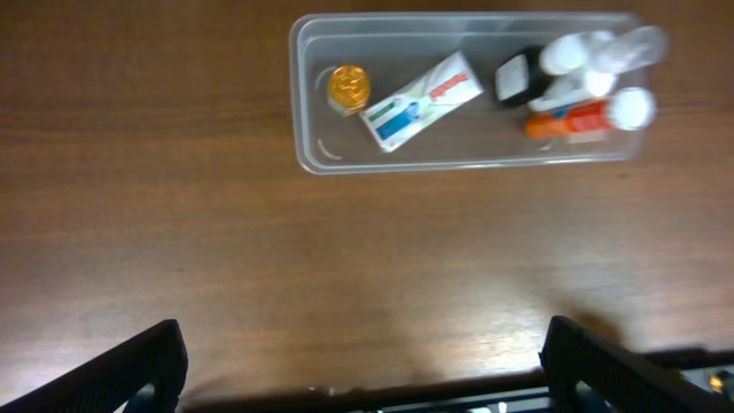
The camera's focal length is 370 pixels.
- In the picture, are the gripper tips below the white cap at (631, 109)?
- Yes.
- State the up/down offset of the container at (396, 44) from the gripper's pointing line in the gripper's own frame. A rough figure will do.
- Up: 2 inches.
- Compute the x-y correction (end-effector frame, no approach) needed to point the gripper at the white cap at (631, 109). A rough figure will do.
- Right: 8 inches, then up: 0 inches.
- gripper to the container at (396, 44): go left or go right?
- Right.
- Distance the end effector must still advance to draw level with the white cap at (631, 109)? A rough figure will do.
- About 9 inches.
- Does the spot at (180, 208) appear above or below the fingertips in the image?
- Above.
